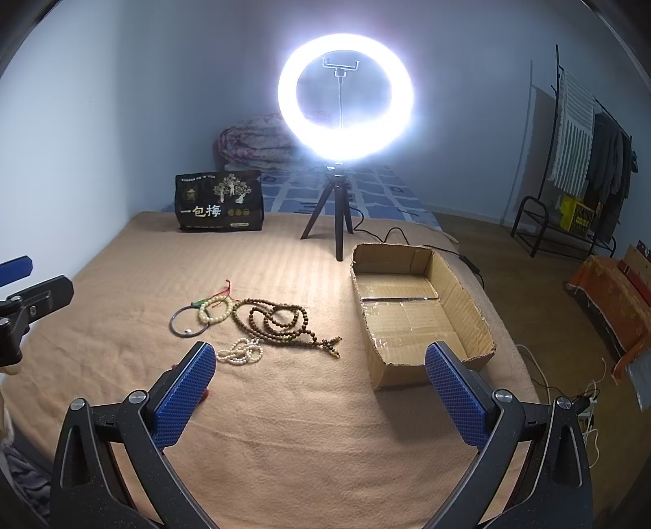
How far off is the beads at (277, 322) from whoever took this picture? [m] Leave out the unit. 0.356
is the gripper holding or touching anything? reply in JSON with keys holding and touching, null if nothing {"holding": null, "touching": null}
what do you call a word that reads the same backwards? a palindrome
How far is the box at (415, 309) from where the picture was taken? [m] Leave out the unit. 0.399
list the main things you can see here ring light, tripod, open cardboard box, beaded strings, black bag, clothes rack
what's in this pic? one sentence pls A two-fingered gripper with blue pads faces a tan-covered surface with beaded strings, an open cardboard box, a black bag and a lit ring light on a tripod.
